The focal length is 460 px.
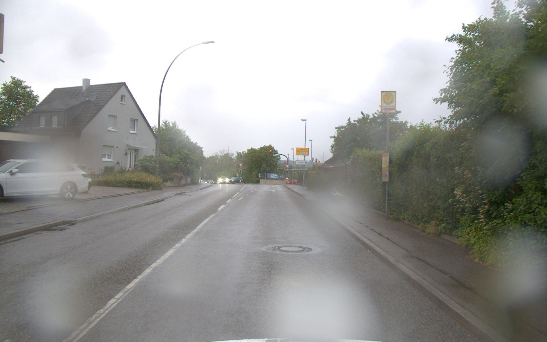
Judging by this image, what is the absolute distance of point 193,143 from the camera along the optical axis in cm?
6283

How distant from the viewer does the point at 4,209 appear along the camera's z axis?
13.9 m

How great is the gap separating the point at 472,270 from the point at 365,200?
1128 cm

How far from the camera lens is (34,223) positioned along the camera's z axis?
11.8m

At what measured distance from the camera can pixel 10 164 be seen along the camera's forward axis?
656 inches

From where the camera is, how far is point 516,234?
6.70m

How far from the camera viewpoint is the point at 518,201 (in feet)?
21.5

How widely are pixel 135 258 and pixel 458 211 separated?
620 centimetres

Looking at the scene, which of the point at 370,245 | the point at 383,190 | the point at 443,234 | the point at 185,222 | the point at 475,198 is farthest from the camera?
the point at 383,190

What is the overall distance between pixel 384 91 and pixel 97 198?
1306cm

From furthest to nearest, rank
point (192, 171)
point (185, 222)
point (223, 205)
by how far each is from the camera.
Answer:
point (192, 171)
point (223, 205)
point (185, 222)

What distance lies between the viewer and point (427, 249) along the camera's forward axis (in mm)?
8371

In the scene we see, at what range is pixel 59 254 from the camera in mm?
8259

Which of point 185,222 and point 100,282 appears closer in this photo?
point 100,282

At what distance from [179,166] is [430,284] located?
122 feet

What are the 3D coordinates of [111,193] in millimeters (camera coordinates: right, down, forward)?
(-8669, 1259, 23971)

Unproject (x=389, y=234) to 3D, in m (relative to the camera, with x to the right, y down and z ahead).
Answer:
(2.49, 1.40, 10.29)

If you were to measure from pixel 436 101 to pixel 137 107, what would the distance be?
39491 mm

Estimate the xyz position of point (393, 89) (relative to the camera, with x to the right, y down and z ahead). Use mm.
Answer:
(3448, -2245, 13747)

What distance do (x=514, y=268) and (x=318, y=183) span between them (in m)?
26.8

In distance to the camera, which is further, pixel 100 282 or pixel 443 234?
pixel 443 234

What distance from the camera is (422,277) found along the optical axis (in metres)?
6.30

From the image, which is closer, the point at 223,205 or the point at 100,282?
the point at 100,282
